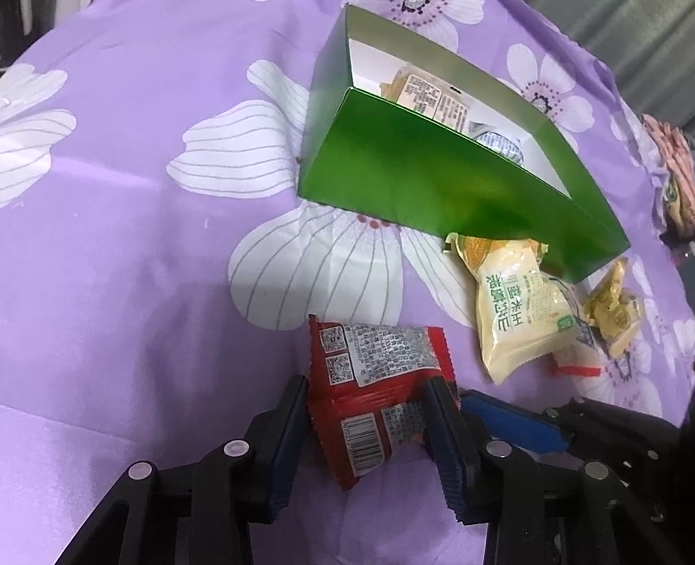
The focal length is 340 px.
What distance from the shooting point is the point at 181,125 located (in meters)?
0.163

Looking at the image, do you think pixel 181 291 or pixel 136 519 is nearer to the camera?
pixel 136 519

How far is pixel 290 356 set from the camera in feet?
0.415

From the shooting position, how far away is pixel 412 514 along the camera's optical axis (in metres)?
0.106

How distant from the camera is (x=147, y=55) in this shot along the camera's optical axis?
0.180 m

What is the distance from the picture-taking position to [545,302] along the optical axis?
0.562 feet

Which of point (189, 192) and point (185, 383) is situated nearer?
point (185, 383)

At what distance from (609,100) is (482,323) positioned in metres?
0.661

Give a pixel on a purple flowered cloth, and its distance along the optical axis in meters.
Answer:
(98, 279), 0.105 meters

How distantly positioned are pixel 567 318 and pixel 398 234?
0.116 m

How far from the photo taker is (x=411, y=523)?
0.340ft

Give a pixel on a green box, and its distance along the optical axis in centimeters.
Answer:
(444, 186), 16.9 centimeters

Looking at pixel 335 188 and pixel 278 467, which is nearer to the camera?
pixel 278 467

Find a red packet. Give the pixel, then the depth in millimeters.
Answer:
(372, 394), 115 millimeters

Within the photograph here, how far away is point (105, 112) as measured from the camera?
14.1 cm

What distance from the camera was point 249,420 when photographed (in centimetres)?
10.6

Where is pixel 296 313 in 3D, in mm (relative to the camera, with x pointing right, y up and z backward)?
(-21, -13, -138)

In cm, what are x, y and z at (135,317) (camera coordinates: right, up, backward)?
(-7.7, -1.2, -10.5)

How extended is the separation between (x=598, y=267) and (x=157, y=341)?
12.66 inches

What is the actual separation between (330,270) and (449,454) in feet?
0.330
